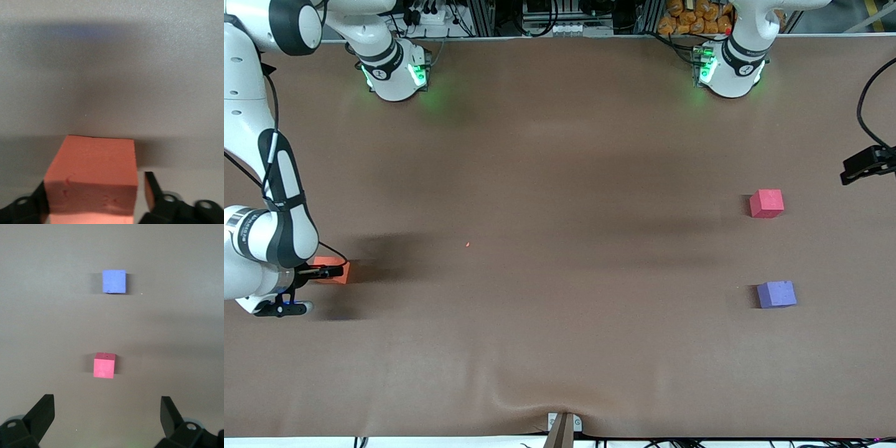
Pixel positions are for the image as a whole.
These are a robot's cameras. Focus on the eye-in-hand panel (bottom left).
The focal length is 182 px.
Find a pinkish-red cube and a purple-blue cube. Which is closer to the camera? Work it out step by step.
Pinkish-red cube: at (104, 366), depth ≈ 53.8 cm
Purple-blue cube: at (114, 281), depth ≈ 48.4 cm
Comparison: 48.4 < 53.8
Closer to the camera: purple-blue cube
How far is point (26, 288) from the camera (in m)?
0.547
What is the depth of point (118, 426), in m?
0.650
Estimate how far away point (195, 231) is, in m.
0.505
